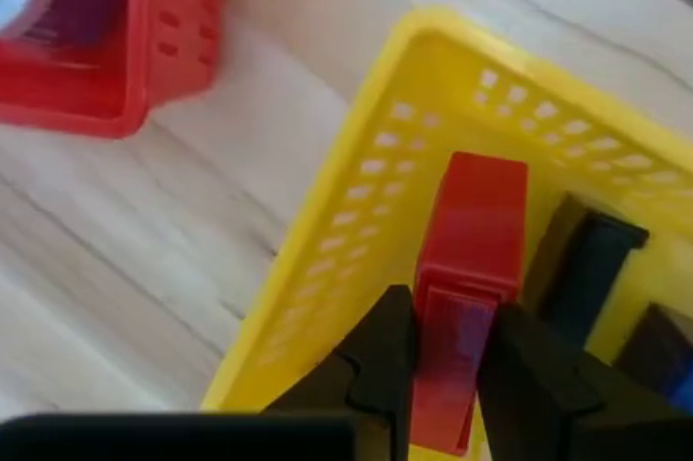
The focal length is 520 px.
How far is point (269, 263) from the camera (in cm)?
17.6
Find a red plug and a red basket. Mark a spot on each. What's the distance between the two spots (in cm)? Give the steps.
Red plug: at (471, 255), depth ≈ 8.6 cm
Red basket: at (165, 55), depth ≈ 12.4 cm
Difference in the image plane ≈ 8.2 cm
Depth difference = 12.4 - 8.6 = 3.8 cm
Total distance = √(difference in the image plane² + depth difference²) = √(8.2² + 3.8²) = 9.0 cm
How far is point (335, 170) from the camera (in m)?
0.106
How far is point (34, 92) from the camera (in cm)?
13.4
